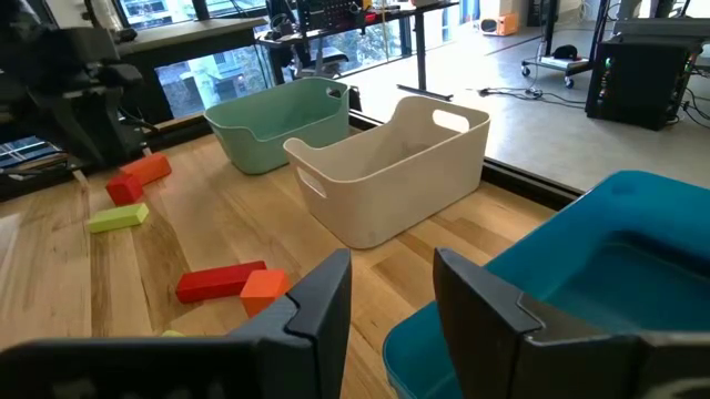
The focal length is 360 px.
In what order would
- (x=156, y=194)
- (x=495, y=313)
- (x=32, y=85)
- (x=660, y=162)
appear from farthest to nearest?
(x=660, y=162) → (x=156, y=194) → (x=32, y=85) → (x=495, y=313)

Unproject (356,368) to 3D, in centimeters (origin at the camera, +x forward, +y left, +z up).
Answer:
(24.8, 0.4, -11.6)

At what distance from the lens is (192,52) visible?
1.004m

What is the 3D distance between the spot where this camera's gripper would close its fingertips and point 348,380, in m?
0.167

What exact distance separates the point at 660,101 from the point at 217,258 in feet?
9.044

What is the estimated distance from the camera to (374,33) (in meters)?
3.857

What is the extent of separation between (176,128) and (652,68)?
2.633 metres

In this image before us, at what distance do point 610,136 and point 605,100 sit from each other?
35.9cm

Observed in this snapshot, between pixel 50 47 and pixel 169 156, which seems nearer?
pixel 50 47

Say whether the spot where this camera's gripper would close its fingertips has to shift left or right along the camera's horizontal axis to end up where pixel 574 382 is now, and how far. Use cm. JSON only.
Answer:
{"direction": "right", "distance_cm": 1.7}

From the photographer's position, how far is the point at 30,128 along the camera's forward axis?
0.342 meters

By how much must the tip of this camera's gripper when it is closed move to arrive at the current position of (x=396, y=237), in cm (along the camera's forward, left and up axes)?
(25.0, -2.4, -1.8)

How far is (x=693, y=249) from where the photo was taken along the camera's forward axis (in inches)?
10.48

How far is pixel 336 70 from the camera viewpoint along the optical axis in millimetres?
3279

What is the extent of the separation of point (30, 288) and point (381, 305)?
0.365 m

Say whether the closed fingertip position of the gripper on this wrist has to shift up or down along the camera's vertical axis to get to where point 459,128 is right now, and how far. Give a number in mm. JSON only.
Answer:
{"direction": "up", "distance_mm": 103}

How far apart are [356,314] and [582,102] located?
310.0 centimetres

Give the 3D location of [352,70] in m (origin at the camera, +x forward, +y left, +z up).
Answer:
(3.787, 0.104, 1.379)

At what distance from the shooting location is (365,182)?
0.300 meters

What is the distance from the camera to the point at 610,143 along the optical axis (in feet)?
7.125

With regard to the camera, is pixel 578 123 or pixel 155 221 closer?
pixel 155 221

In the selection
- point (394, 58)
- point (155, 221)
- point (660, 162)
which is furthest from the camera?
point (394, 58)

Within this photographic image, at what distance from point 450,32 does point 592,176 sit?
3.596 metres

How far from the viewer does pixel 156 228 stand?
432 millimetres

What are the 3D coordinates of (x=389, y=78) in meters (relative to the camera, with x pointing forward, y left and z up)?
(3.850, -0.299, 1.318)

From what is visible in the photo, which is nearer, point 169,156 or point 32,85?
point 32,85

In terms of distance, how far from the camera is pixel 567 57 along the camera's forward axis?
3155 mm
